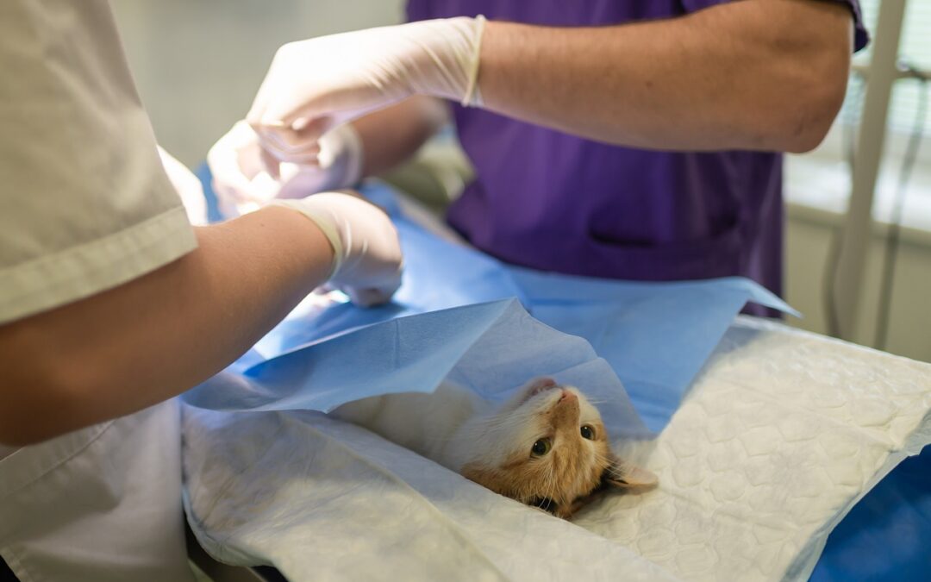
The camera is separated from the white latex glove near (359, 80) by 76.6 centimetres.
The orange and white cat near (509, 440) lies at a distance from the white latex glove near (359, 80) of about 28.1 centimetres.
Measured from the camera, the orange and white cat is 64.6 centimetres away.
